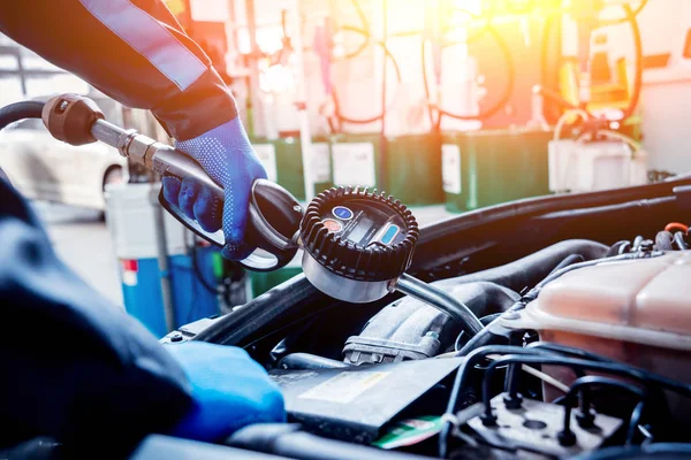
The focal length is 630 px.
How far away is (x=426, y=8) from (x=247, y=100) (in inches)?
57.5

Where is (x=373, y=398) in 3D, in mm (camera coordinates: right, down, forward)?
(31, 182, 679)

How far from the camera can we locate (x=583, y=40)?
126 inches

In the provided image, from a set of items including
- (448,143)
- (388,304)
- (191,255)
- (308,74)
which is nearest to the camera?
(388,304)

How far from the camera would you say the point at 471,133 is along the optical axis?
3678 mm

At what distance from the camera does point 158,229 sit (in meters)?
2.52

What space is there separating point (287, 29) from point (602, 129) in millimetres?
2255

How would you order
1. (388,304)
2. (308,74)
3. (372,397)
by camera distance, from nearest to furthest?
(372,397) → (388,304) → (308,74)

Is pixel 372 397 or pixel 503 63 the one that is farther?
pixel 503 63

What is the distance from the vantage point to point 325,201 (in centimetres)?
94

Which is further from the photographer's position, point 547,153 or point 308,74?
point 308,74

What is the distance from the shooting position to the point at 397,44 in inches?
187

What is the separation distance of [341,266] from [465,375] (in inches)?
10.3

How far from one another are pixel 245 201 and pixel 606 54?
3.21m

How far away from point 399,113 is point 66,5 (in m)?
3.75

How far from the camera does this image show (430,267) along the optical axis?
1.37 m

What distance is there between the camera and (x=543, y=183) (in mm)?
3539

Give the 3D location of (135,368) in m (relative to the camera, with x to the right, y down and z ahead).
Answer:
(-0.17, 0.12, 0.52)

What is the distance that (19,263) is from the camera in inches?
18.7

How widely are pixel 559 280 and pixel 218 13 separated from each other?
285cm

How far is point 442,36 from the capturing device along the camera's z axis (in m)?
4.11

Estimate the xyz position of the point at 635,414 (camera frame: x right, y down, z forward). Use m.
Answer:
(0.25, 0.16, 0.54)

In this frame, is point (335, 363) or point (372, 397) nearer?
point (372, 397)
